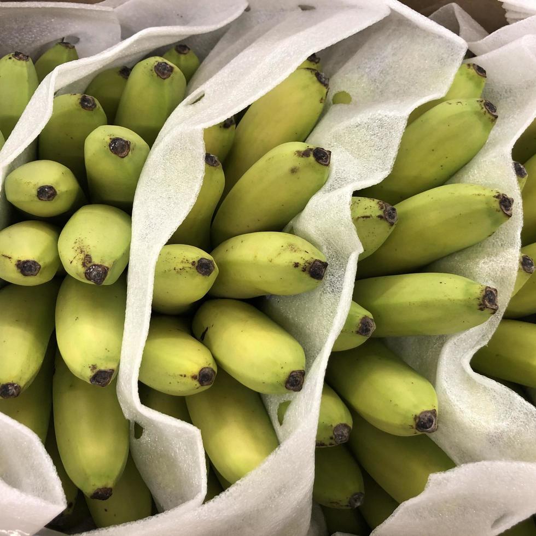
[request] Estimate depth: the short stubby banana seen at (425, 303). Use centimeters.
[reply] 48.5 cm
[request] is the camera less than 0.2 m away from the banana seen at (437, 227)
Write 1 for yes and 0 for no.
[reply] 0
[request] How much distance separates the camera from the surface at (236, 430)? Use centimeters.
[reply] 49.1 cm
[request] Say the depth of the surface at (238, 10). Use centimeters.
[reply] 59.8 cm
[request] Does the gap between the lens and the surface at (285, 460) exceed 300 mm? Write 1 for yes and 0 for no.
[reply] 1
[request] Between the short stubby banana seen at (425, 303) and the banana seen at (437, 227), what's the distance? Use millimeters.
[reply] 50 mm
